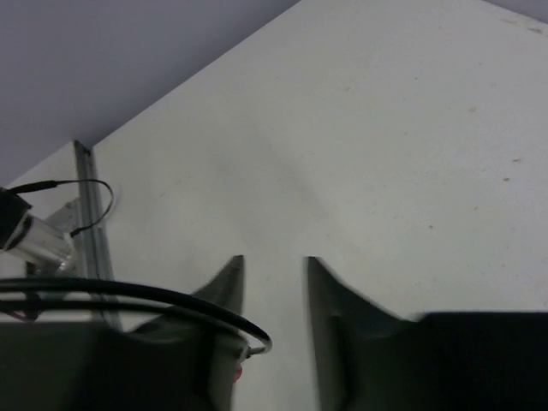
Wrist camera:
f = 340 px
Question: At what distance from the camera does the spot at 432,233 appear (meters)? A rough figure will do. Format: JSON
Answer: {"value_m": 0.36}

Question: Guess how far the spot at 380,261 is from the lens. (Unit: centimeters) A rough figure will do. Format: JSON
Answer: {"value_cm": 37}

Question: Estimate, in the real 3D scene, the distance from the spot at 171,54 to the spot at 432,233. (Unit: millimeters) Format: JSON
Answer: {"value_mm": 626}

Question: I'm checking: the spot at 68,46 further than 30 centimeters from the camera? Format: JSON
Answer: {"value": true}

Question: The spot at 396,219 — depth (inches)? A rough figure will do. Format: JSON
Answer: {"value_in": 15}

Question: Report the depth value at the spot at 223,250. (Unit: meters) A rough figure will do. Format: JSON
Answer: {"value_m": 0.45}

